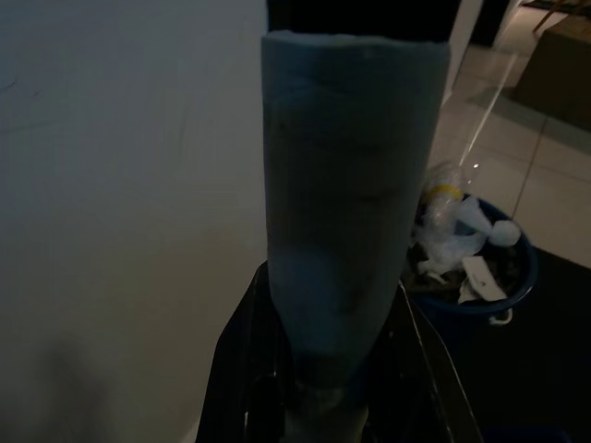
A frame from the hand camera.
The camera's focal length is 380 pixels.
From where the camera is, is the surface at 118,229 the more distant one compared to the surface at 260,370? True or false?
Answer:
True.
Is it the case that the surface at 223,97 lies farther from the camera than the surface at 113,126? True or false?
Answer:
True.
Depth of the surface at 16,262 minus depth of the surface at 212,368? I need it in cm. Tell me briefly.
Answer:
The extra depth of the surface at 16,262 over the surface at 212,368 is 19.6 cm.
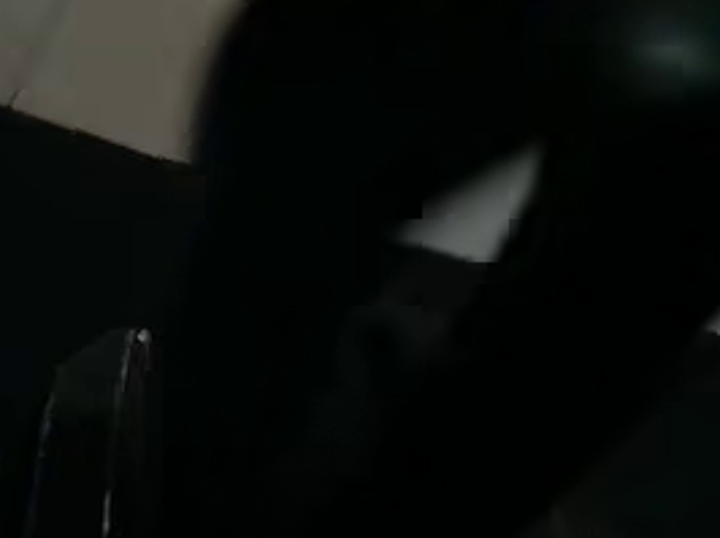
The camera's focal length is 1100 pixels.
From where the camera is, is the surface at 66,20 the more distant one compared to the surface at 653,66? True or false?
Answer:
True.
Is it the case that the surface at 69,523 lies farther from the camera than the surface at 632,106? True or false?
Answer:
True.
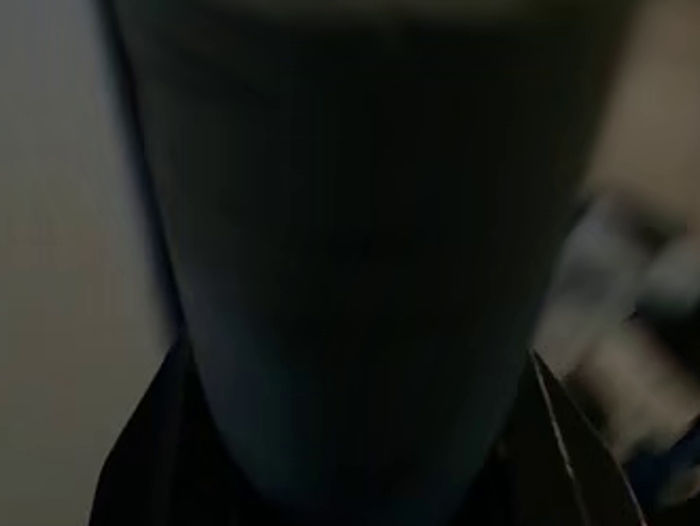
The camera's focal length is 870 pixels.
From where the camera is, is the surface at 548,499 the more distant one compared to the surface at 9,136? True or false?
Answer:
False.
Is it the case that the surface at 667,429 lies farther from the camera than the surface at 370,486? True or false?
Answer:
True.
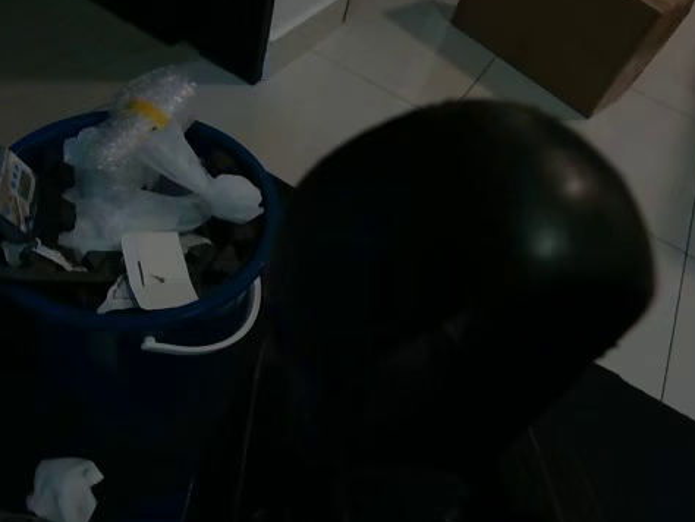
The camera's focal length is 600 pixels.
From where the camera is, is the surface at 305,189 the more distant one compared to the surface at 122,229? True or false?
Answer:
False.
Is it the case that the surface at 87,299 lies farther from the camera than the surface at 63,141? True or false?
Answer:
False.
